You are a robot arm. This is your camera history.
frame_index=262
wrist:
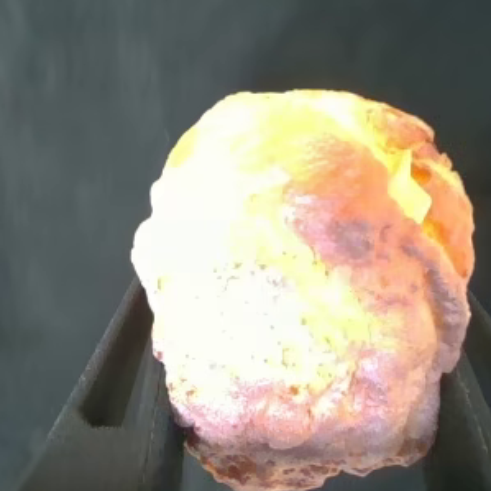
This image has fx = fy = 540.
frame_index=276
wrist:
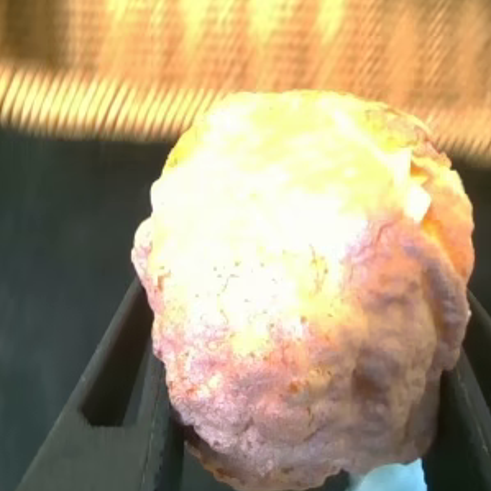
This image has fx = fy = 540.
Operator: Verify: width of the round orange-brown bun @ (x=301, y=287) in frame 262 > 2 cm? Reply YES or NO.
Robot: YES
